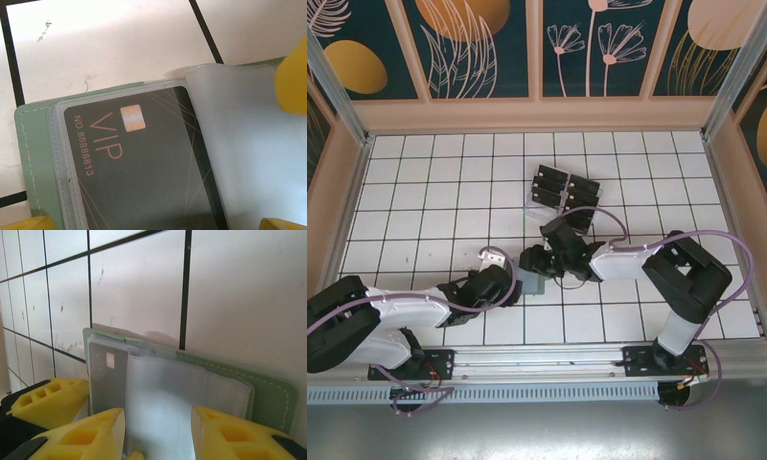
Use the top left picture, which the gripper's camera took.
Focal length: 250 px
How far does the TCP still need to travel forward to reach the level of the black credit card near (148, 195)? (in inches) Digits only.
0.4
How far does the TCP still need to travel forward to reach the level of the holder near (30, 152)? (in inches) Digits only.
0.8
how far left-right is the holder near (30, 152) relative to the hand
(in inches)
left 2.1
